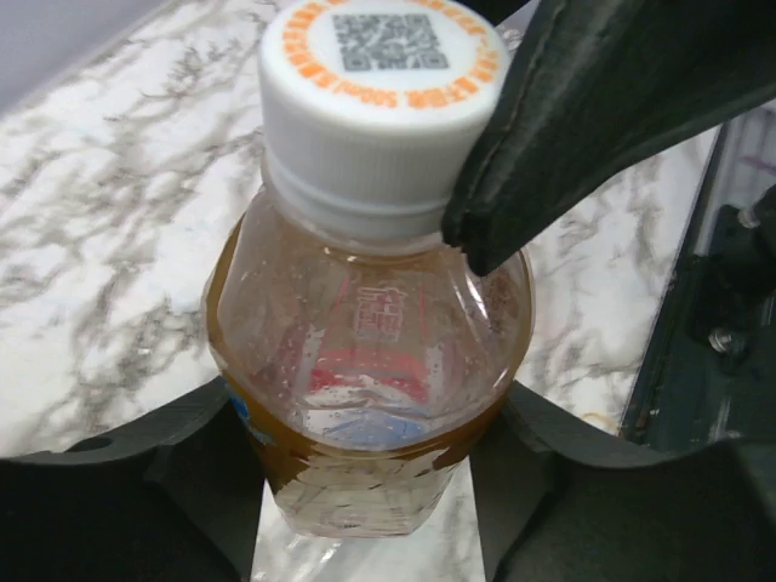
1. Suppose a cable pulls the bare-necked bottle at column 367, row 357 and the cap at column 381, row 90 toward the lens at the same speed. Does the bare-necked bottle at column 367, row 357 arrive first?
no
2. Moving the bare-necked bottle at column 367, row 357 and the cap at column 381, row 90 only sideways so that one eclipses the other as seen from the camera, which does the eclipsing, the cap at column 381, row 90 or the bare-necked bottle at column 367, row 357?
the cap
